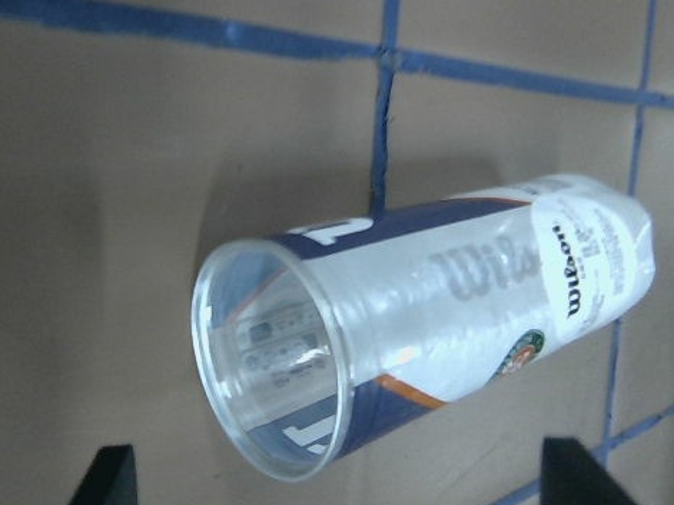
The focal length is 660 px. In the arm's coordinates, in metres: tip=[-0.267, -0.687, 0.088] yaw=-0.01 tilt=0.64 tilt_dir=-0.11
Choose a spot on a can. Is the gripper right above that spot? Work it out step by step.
Can: pixel (337, 331)
Spot straight below the gripper: (167, 353)
Gap right in the picture ≈ 0.020 m
Gap up in the picture ≈ 0.022 m
Picture right, in the arm's axes = (cos(yaw), sin(yaw)) = (cos(-0.01), sin(-0.01)) = (1.000, -0.010)
Picture up, in the arm's axes = (-sin(yaw), cos(yaw)) = (0.010, 1.000)
Move = gap right * picture right + gap up * picture up = 0.020 * (1.000, -0.010) + 0.022 * (0.010, 1.000) = (0.020, 0.022) m
Goal = tip + move = (-0.267, -0.687) + (0.020, 0.022) = (-0.247, -0.665) m
Distance to move = sqrt(0.020^2 + 0.022^2) = 0.030 m
Lined up (within 0.02 m)? 0.030 >= 0.02, so no
